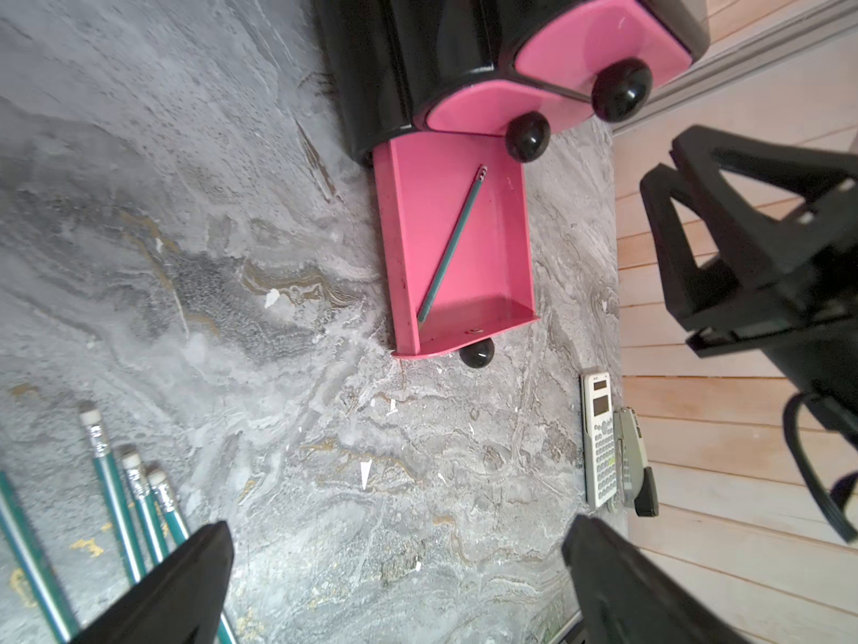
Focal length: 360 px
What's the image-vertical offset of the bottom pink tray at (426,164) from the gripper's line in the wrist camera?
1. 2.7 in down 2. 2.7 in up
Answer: 2
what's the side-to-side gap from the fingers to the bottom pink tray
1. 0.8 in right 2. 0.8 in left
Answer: 1
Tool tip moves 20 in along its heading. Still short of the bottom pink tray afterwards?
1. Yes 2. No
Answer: 2
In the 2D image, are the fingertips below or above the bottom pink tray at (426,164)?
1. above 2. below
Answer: 2
